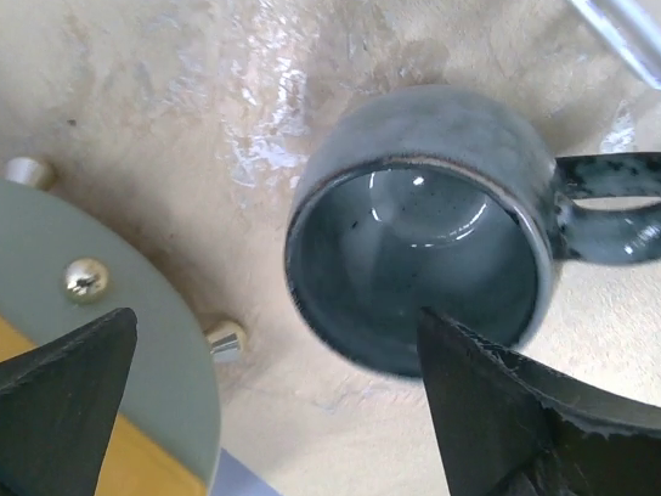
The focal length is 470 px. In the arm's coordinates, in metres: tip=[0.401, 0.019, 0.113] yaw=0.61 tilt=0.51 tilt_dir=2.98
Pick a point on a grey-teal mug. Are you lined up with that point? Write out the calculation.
Grey-teal mug: at (434, 203)
Where the gripper would land: (296, 289)
Gap right in the image ≈ 0.036 m
Gap up in the image ≈ 0.006 m
Image right, in the arm's axes = (cos(yaw), sin(yaw)) = (cos(0.61), sin(0.61)) = (0.820, 0.573)
Image up, in the arm's axes = (-sin(yaw), cos(yaw)) = (-0.573, 0.820)
Move = gap right × image right + gap up × image up = 0.036 × (0.820, 0.573) + 0.006 × (-0.573, 0.820) = (0.026, 0.026) m
Target = tip + move = (0.401, 0.019) + (0.026, 0.026) = (0.427, 0.045) m
Length of the move = √(0.026² + 0.026²) = 0.037 m
Lined up (within 0.02 m)? 0.037 ≥ 0.02, so no
